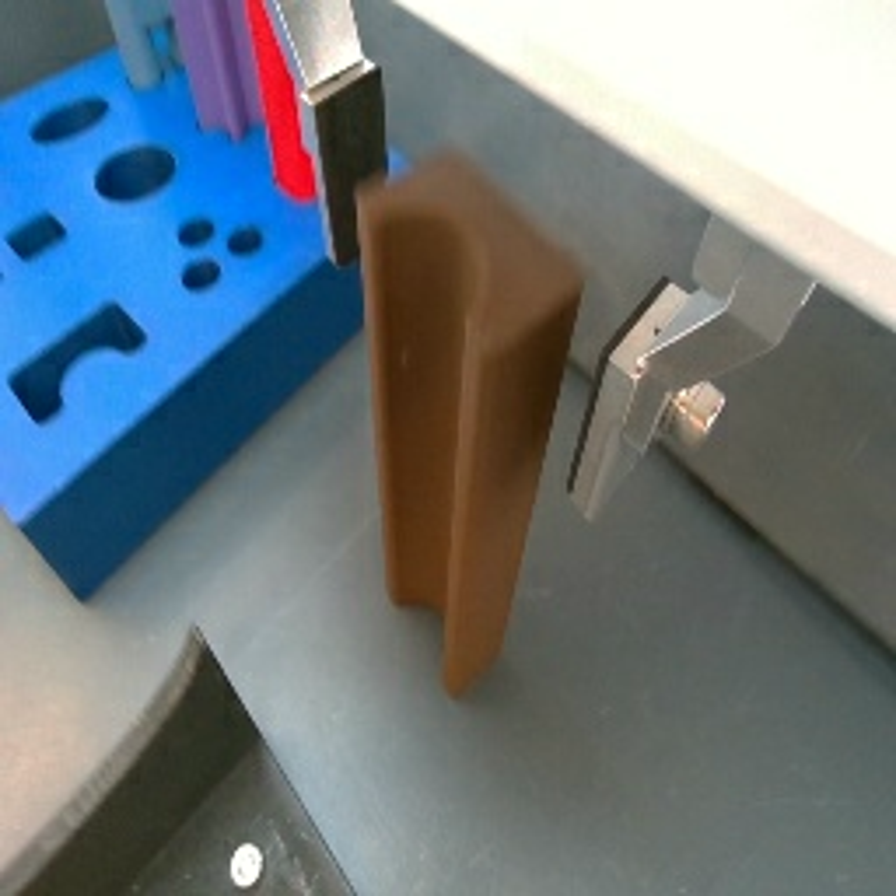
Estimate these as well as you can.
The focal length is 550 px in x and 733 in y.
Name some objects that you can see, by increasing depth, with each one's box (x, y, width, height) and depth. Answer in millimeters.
brown grooved block: [357, 154, 224, 542]; 110 mm
blue block with holes: [0, 52, 360, 546]; 255 mm
red peg: [245, 0, 70, 200]; 281 mm
purple peg: [172, 0, 90, 140]; 285 mm

